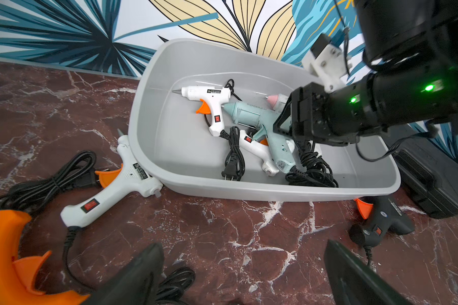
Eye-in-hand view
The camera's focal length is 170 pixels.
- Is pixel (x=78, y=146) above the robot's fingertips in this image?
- Yes.
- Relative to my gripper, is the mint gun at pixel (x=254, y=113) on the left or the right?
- Right.
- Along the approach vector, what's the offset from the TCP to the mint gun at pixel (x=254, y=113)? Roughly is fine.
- 11 inches along the approach axis.
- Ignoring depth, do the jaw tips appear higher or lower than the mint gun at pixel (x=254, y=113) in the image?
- In the image, the jaw tips appear lower than the mint gun at pixel (x=254, y=113).
